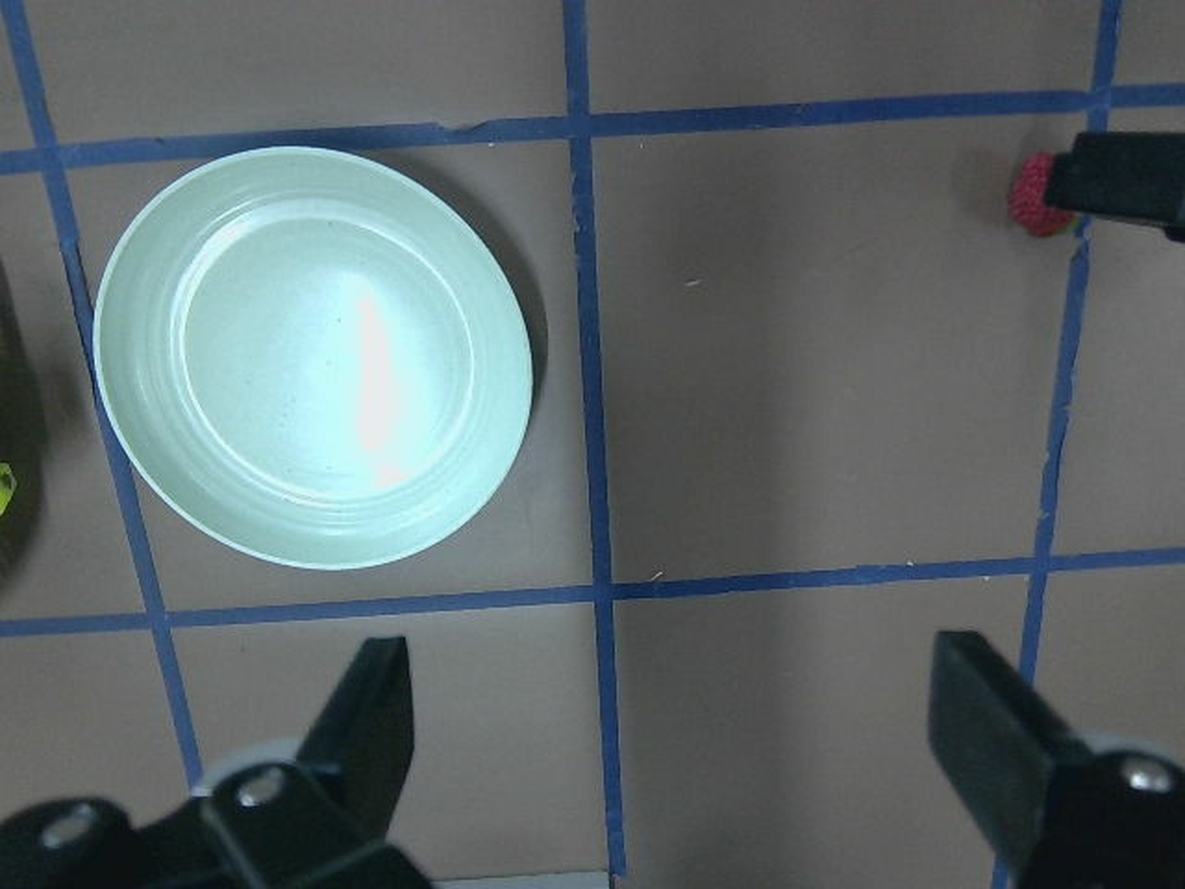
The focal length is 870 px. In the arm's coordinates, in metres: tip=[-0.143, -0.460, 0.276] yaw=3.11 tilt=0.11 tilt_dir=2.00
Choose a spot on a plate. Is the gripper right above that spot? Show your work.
Plate: pixel (315, 352)
Going straight down, the gripper lands at: (613, 349)
Offset right in the picture ≈ -0.143 m
Offset up in the picture ≈ 0.003 m
Picture right, in the arm's axes = (cos(yaw), sin(yaw)) = (cos(3.11), sin(3.11)) = (-1.000, 0.032)
Picture up, in the arm's axes = (-sin(yaw), cos(yaw)) = (-0.032, -1.000)
Move = offset right × picture right + offset up × picture up = -0.143 × (-1.000, 0.032) + 0.003 × (-0.032, -1.000) = (0.143, -0.008) m
Goal = tip + move = (-0.143, -0.460) + (0.143, -0.008) = (0.000, -0.468) m
Distance to move = √(0.143² + (-0.008)²) = 0.143 m
Lined up (within 0.02 m)? 0.143 ≥ 0.02, so no
